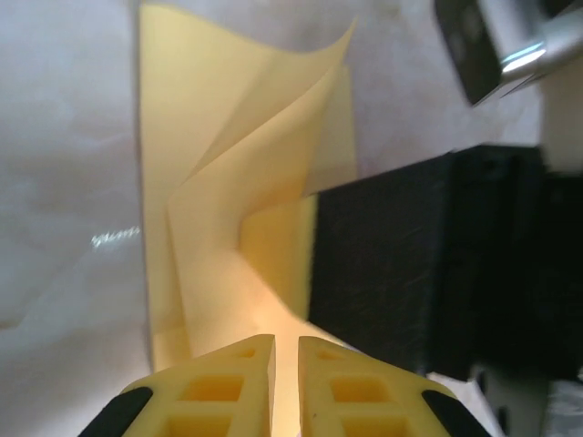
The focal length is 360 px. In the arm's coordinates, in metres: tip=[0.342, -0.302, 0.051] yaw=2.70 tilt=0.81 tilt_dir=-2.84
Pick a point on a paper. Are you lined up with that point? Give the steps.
Paper: at (235, 108)
Spot straight below the gripper: (221, 325)
Offset right in the picture ≈ 0.003 m
Offset up in the picture ≈ 0.077 m
Picture right, in the arm's axes = (cos(yaw), sin(yaw)) = (cos(2.70), sin(2.70)) = (-0.904, 0.427)
Picture up, in the arm's axes = (-sin(yaw), cos(yaw)) = (-0.427, -0.904)
Move = offset right × picture right + offset up × picture up = 0.003 × (-0.904, 0.427) + 0.077 × (-0.427, -0.904) = (-0.036, -0.068) m
New position = tip + move = (0.342, -0.302) + (-0.036, -0.068) = (0.306, -0.370) m
Length of the move = √((-0.036)² + (-0.068)²) = 0.077 m
Lined up (within 0.02 m)? 0.077 ≥ 0.02, so no
